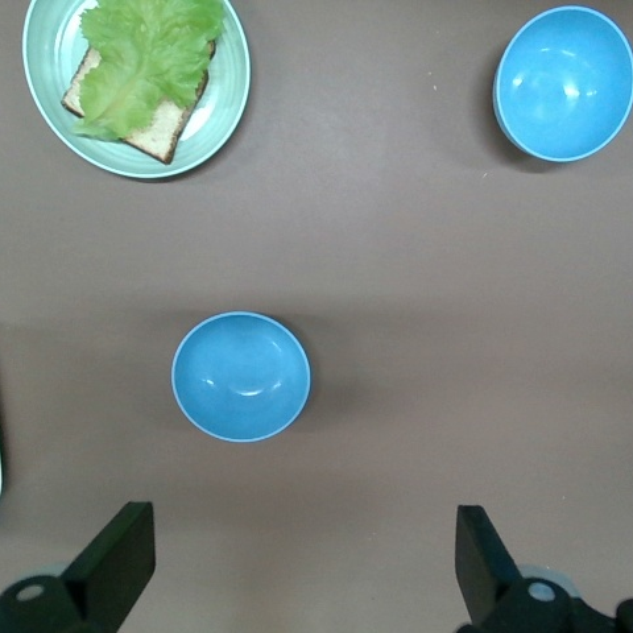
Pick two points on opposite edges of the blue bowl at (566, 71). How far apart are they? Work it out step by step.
True size ≈ 13.1 cm
Edges: (504, 53), (628, 115)
Size in pixels = √((628 - 504)² + (115 - 53)²) = 139 px
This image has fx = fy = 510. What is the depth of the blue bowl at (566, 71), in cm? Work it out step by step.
Distance from the camera = focal length · true size / size in pixels = 510 · 13.1 / 139 = 48.1 cm
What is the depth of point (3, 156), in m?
0.483
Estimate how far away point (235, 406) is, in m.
0.544
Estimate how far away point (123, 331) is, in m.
0.531
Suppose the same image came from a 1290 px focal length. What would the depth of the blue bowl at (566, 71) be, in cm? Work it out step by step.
Distance from the camera = focal length · true size / size in pixels = 1290 · 13.1 / 139 = 121.6 cm
